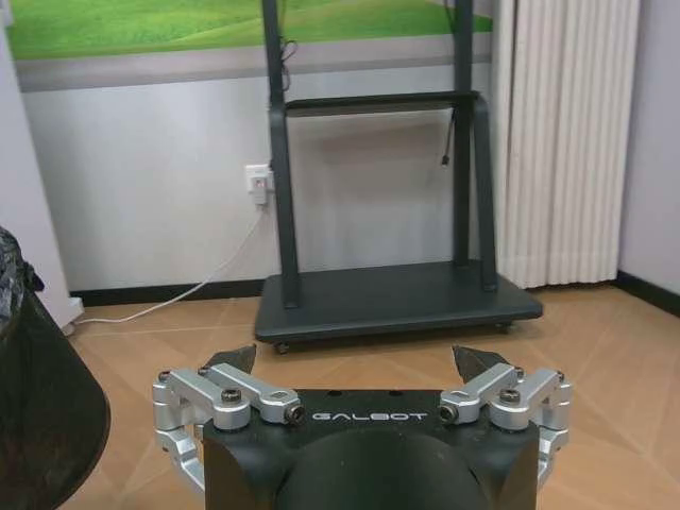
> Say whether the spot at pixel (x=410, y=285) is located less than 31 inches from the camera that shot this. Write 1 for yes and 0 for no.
0
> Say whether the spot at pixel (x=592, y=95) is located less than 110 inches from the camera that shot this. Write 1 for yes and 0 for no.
1
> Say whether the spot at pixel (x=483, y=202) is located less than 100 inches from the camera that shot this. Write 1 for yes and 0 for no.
1
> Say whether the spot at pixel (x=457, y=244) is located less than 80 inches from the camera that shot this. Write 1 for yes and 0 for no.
1
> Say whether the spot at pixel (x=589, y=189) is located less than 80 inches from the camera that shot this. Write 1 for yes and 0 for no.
1
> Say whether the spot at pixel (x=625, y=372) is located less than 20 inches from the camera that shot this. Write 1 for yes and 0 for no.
0
